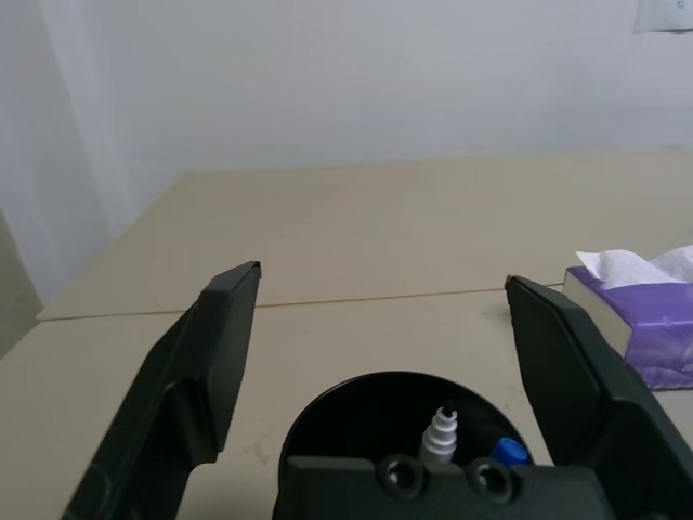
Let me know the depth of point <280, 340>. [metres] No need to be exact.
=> 0.40 metres
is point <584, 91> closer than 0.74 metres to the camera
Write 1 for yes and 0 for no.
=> 0
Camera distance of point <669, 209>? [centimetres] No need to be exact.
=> 62 centimetres
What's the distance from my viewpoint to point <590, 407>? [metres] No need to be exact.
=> 0.08 metres
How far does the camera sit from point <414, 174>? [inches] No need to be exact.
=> 34 inches
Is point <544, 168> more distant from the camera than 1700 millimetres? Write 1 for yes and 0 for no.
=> 0
